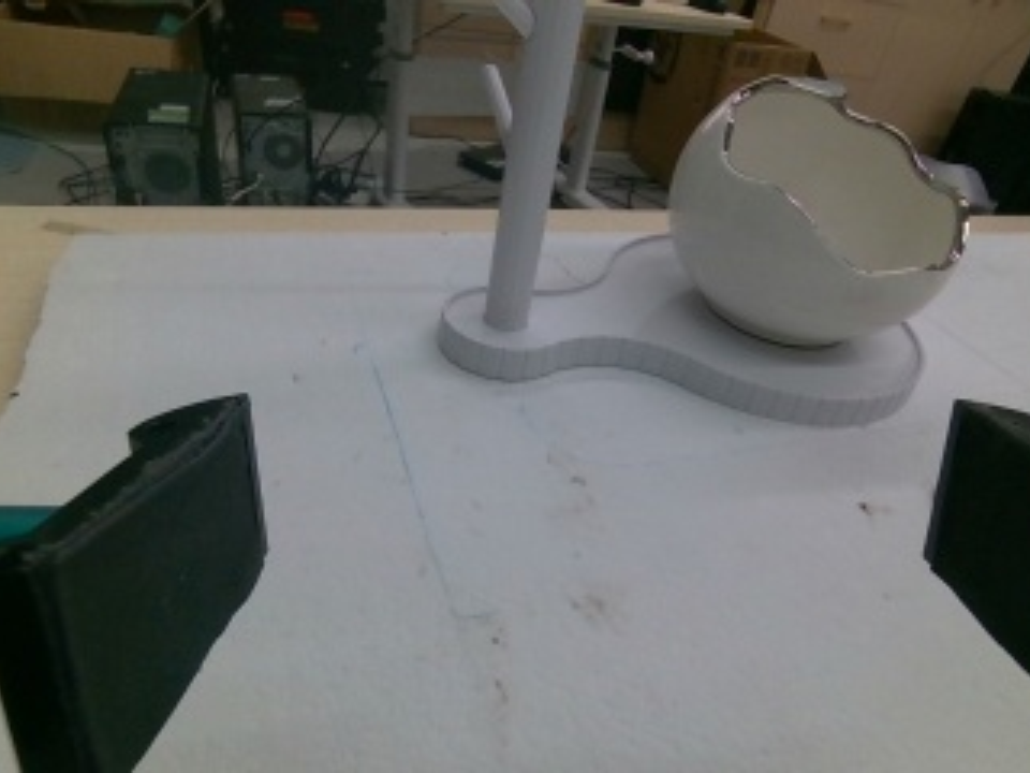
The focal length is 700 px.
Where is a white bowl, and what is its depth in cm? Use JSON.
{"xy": [783, 265], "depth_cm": 29.4}
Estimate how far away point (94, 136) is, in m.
2.054
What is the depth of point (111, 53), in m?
1.914
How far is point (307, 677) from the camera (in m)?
0.185
